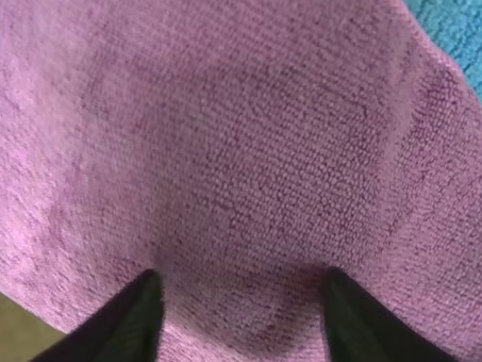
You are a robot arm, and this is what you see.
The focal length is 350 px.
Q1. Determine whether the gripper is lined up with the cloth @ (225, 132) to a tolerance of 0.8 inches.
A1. nope

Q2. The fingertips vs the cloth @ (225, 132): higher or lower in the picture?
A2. lower

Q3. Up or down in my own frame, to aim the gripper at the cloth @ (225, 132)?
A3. up

